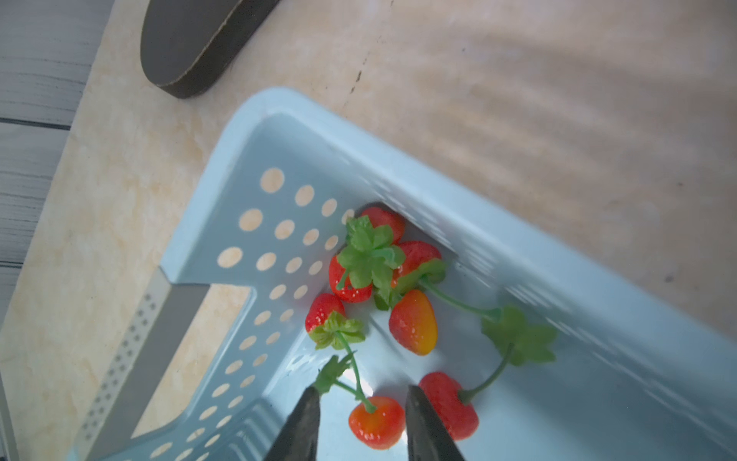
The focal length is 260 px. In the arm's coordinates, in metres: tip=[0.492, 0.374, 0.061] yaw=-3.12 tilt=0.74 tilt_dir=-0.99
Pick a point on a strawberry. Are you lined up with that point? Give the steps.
Strawberry: pixel (413, 325)
Spot straight below the gripper: (396, 361)
Error right in the image ≈ 0.013 m
Error up in the image ≈ 0.020 m
Image right, in the arm's axes = (cos(yaw), sin(yaw)) = (cos(-3.12), sin(-3.12)) = (-1.000, -0.022)
Image up, in the arm's axes = (-sin(yaw), cos(yaw)) = (0.022, -1.000)
Move = error right × image right + error up × image up = 0.013 × (-1.000, -0.022) + 0.020 × (0.022, -1.000) = (-0.013, -0.020) m
Goal = tip + move = (0.492, 0.374) + (-0.013, -0.020) = (0.479, 0.354) m
Length of the move = √((-0.013)² + (-0.020)²) = 0.024 m
Lined up (within 0.02 m)? 0.024 ≥ 0.02, so no
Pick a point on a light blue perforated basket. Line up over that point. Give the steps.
Light blue perforated basket: pixel (635, 394)
Spot straight below the gripper: (396, 361)
Error right in the image ≈ 0.087 m
Error up in the image ≈ 0.001 m
Image right, in the arm's axes = (cos(yaw), sin(yaw)) = (cos(-3.12), sin(-3.12)) = (-1.000, -0.022)
Image up, in the arm's axes = (-sin(yaw), cos(yaw)) = (0.022, -1.000)
Move = error right × image right + error up × image up = 0.087 × (-1.000, -0.022) + 0.001 × (0.022, -1.000) = (-0.087, -0.003) m
Goal = tip + move = (0.492, 0.374) + (-0.087, -0.003) = (0.405, 0.371) m
Length of the move = √((-0.087)² + (-0.003)²) = 0.087 m
Lined up already (within 0.02 m)? 0.087 ≥ 0.02, so no
